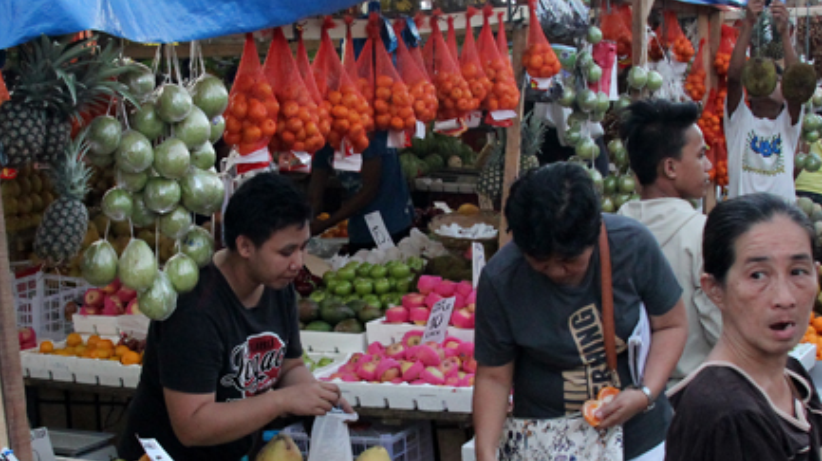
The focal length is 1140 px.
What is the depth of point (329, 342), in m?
5.66
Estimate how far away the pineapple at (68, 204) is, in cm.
314.3
